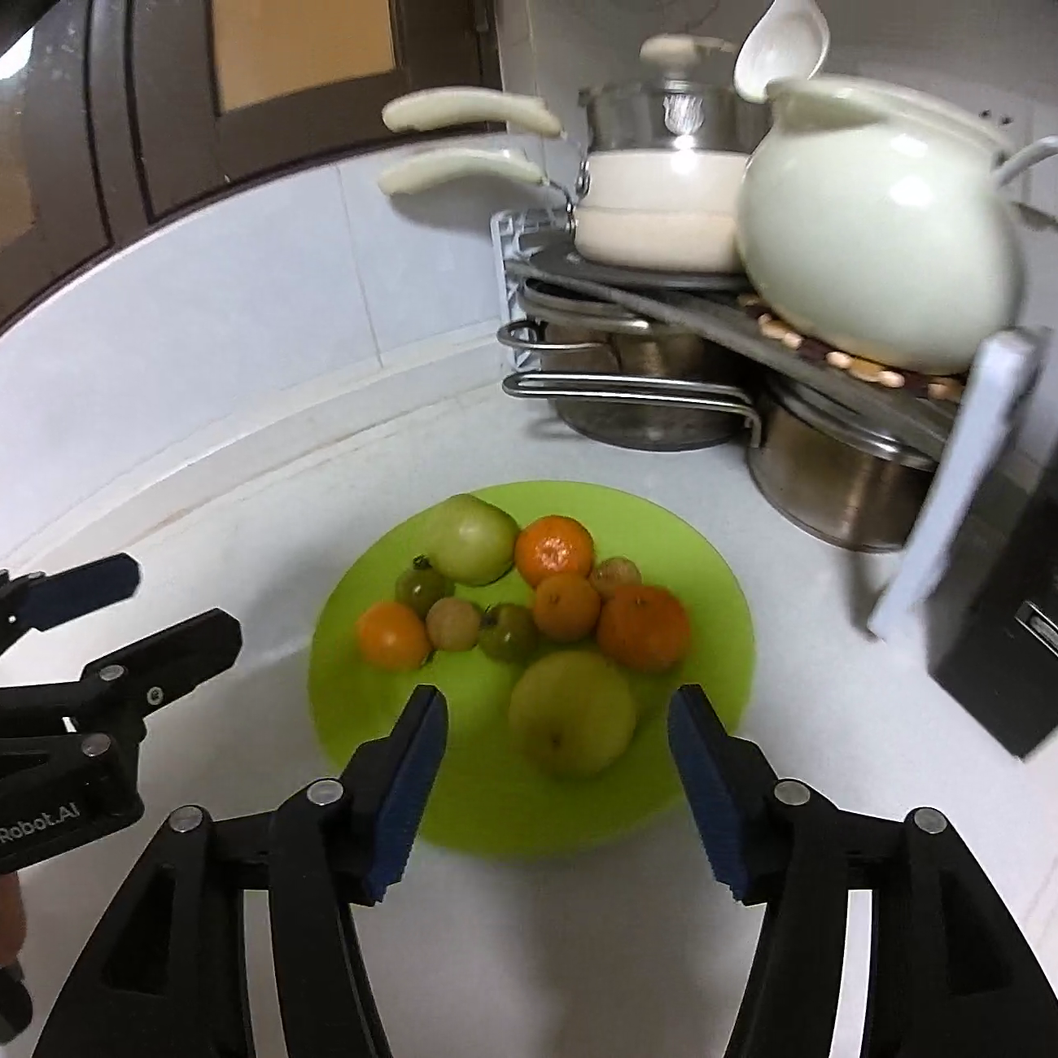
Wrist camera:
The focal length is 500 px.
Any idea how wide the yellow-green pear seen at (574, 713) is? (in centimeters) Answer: 4.9 cm
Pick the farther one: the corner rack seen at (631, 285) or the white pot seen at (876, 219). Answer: the corner rack
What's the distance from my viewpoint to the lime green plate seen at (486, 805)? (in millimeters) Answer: 183 mm
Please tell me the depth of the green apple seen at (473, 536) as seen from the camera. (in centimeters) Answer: 25.3 cm
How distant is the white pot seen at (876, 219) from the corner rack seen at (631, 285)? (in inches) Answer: 6.7 in
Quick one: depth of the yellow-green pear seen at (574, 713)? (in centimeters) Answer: 17.5 cm
